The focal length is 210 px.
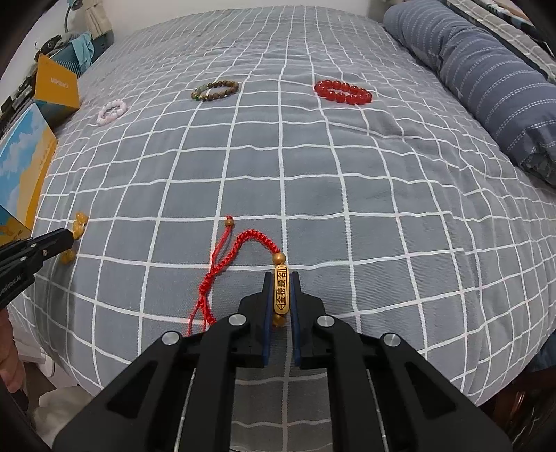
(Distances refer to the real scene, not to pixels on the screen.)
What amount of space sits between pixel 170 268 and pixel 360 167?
174mm

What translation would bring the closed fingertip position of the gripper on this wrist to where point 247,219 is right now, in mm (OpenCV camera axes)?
(-27, -42, 22)

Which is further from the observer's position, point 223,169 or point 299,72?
point 299,72

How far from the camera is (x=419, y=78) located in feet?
1.16

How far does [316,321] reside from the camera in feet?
0.23

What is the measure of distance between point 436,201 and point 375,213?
75mm

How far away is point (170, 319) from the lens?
11.3 centimetres

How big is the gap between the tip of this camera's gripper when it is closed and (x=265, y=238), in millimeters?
34

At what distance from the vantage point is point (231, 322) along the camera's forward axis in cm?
7.0

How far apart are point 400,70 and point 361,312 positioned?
56.0 cm

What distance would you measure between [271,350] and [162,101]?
1.077ft

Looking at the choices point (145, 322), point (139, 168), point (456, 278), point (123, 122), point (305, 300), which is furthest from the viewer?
point (123, 122)

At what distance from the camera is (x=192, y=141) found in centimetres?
18.7

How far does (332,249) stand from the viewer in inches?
5.71

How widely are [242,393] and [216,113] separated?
0.26 metres

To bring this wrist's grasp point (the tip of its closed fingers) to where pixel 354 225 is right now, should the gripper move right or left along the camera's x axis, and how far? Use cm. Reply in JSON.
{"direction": "right", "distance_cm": 5.1}

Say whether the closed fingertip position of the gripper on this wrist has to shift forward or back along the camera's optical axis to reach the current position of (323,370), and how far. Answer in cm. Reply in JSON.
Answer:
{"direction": "back", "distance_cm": 2.2}

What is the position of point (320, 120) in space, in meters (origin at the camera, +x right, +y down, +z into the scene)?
(0.040, -0.114, 0.207)

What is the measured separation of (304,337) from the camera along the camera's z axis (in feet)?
0.22

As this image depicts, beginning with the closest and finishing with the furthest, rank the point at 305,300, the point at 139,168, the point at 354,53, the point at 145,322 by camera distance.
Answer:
the point at 305,300 → the point at 145,322 → the point at 139,168 → the point at 354,53

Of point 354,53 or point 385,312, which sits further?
point 354,53

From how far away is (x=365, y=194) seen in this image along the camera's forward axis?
16.5 cm

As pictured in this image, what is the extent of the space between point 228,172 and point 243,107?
103mm

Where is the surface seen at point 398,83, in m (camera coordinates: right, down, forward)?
(0.223, -0.277, 0.301)

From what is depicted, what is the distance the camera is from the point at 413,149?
0.20 m

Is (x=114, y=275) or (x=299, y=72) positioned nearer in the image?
(x=114, y=275)

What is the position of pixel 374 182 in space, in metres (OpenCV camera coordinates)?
(0.079, -0.039, 0.172)
